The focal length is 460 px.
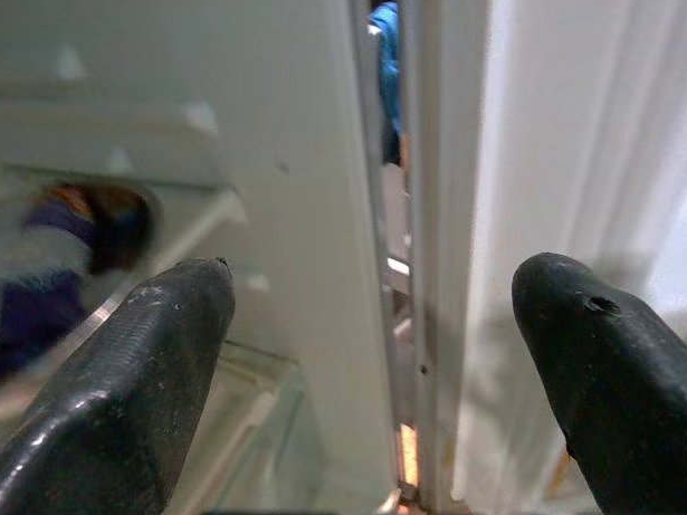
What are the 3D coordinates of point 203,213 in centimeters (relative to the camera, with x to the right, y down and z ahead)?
(-8.6, -2.7, 28.1)

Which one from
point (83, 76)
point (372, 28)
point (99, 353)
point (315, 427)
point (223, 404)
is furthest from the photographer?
point (315, 427)

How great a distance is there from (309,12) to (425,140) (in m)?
0.076

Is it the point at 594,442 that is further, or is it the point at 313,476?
the point at 313,476

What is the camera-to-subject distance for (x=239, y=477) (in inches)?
14.02

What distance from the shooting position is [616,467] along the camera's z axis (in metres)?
0.067

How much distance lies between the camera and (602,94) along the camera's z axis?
0.632 feet

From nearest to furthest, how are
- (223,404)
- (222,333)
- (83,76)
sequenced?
(222,333)
(83,76)
(223,404)

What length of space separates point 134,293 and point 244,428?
29.6 cm

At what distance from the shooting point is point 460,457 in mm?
422

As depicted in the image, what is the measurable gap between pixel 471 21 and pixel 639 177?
12.3 cm

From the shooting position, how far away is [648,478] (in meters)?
0.061

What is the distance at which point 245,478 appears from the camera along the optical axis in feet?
1.199

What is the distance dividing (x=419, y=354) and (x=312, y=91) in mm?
202

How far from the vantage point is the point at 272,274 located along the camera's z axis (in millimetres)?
318

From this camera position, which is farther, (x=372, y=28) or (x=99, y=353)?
(x=372, y=28)

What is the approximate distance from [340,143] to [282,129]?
0.103ft

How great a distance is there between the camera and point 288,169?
254 millimetres

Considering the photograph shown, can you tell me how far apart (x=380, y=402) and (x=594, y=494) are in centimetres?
33.5

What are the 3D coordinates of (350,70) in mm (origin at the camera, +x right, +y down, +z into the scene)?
(3, -86, 210)

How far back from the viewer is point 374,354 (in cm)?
35.1

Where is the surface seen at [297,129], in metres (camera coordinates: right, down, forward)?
(-0.024, -0.066, 0.235)

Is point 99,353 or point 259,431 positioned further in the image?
point 259,431
